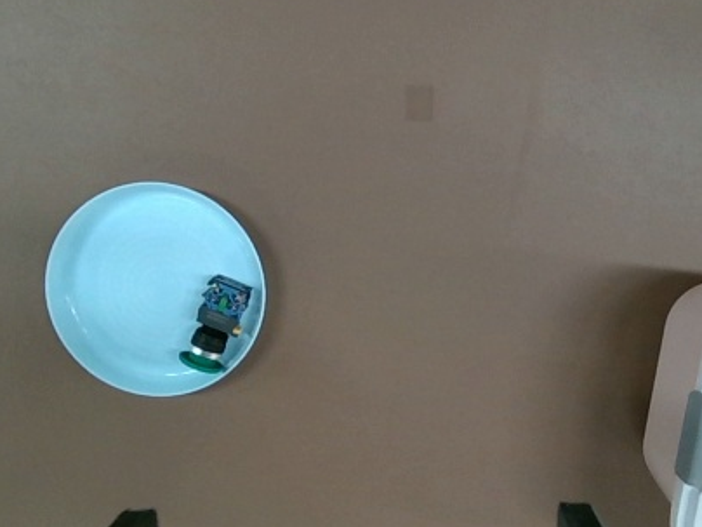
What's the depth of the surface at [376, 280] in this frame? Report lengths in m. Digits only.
0.589
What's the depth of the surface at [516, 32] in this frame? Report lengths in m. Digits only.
0.551
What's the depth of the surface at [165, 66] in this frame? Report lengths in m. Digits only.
0.569
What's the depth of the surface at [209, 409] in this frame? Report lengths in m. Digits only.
0.613
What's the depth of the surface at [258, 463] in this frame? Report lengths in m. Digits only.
0.619
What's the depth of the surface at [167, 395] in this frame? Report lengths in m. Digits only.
0.590
